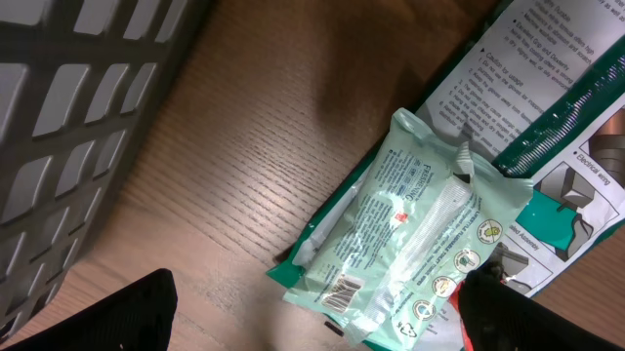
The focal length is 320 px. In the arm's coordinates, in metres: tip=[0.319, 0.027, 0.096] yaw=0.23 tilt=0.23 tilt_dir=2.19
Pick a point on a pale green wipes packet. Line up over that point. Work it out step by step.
Pale green wipes packet: pixel (415, 234)
Going straight down, the gripper lands at: (328, 187)
Gap right in the picture ≈ 0.048 m
Gap up in the picture ≈ -0.013 m
Picture right, in the arm's axes = (cos(yaw), sin(yaw)) = (cos(0.23), sin(0.23)) = (0.974, 0.228)
Picture up, in the arm's axes = (-sin(yaw), cos(yaw)) = (-0.228, 0.974)
Move = gap right × picture right + gap up × picture up = 0.048 × (0.974, 0.228) + (-0.013) × (-0.228, 0.974) = (0.050, -0.002) m
Target = tip + move = (0.319, 0.027) + (0.050, -0.002) = (0.369, 0.025) m
Length of the move = √(0.050² + (-0.002)²) = 0.050 m
Lined up before the move (within 0.02 m)? 0.050 ≥ 0.02, so no
